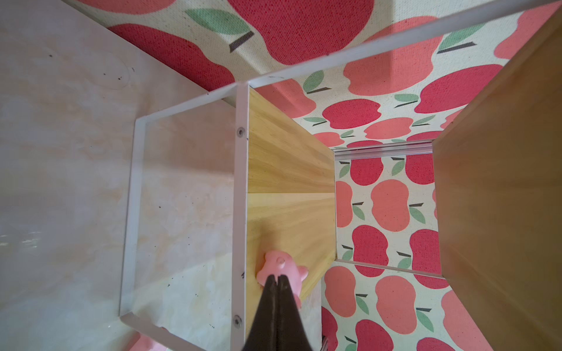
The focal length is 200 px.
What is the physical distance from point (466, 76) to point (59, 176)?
0.584m

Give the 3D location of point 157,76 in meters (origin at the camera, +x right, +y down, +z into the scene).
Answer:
(-0.155, -0.115, 0.255)

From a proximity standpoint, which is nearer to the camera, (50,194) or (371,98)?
(50,194)

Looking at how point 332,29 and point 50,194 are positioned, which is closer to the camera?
point 50,194

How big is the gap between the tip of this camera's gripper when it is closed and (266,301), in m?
0.020

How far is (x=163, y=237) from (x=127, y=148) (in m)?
0.110

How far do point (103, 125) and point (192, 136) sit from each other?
10.7 centimetres

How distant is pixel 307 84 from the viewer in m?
0.354

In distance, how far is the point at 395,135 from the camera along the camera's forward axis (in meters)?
0.655

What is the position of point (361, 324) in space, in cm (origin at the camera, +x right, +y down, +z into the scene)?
(33.6, 57.1, 78.3)

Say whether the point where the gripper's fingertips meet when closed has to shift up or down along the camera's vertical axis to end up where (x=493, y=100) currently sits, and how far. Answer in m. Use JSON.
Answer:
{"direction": "up", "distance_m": 0.100}

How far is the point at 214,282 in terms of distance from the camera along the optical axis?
12.68 inches

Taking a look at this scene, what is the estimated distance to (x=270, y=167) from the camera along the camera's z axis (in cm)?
17.6

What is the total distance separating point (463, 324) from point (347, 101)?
2.603 ft

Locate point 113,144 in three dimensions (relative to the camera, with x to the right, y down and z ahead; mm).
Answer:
(-176, -27, 210)

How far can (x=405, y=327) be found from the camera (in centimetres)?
71.4

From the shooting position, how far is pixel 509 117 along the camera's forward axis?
129 millimetres

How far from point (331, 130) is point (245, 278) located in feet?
1.754

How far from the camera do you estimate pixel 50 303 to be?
166 mm

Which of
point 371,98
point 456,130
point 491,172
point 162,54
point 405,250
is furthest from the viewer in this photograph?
point 405,250

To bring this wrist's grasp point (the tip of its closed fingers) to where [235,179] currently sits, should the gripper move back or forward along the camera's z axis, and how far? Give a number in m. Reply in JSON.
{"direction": "forward", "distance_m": 0.054}

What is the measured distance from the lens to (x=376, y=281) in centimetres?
77.0

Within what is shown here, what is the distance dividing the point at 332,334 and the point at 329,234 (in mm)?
744

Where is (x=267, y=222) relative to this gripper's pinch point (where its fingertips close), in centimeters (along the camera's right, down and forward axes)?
(-0.7, -1.0, 7.4)

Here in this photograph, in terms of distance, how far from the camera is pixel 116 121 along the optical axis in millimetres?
213

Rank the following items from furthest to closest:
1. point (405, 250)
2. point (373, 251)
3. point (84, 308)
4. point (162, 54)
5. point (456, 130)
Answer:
point (373, 251)
point (405, 250)
point (162, 54)
point (456, 130)
point (84, 308)
